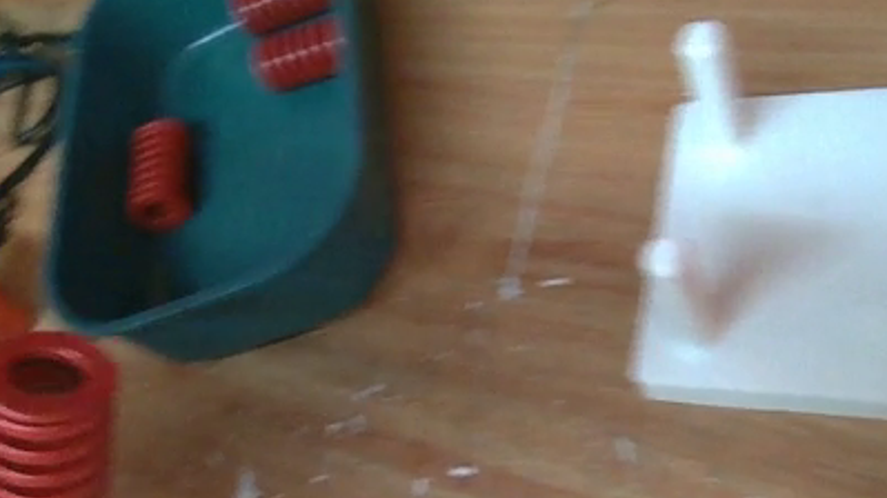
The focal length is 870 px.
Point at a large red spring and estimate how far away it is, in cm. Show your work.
Location: (158, 190)
Opposite edges: (160, 121), (160, 230)
Size in pixels = 230 − 121 = 109 px
True size ≈ 5.9 cm
Depth = focal length × true size / size in pixels = 870 × 5.9 / 109 = 47.1 cm
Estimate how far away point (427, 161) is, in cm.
40.6
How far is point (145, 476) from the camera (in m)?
0.405
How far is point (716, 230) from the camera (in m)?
0.312
